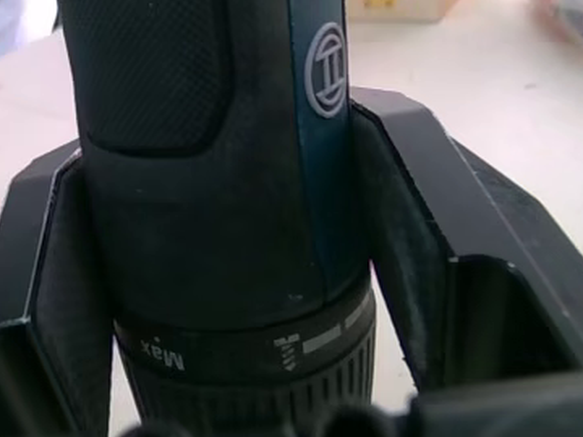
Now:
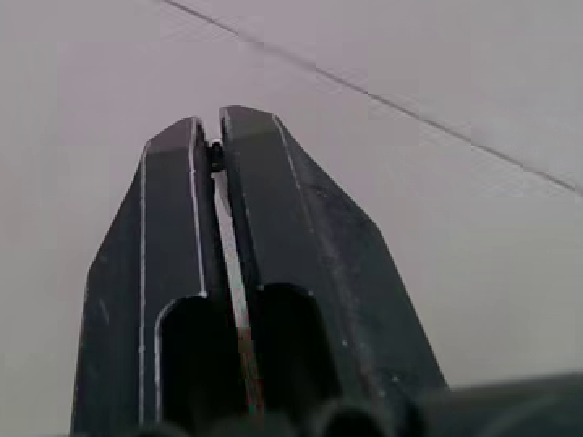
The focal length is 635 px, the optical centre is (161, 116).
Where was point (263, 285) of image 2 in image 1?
on the gripper
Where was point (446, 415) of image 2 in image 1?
on the gripper
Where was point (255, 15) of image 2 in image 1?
hidden
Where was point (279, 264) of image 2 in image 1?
on the gripper
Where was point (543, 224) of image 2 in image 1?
out of view
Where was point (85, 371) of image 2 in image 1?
on the gripper
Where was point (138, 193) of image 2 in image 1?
on the gripper
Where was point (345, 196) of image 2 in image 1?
on the gripper
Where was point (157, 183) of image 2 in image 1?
on the gripper
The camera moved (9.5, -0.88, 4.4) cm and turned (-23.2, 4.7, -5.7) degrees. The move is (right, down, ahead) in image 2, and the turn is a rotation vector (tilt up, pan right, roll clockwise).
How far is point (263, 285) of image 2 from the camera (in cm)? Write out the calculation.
In image 1: it moves with the camera, so can't triangulate
Depth: about 6.3 cm
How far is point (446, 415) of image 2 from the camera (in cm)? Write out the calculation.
In image 1: it moves with the camera, so can't triangulate
Depth: about 5.0 cm
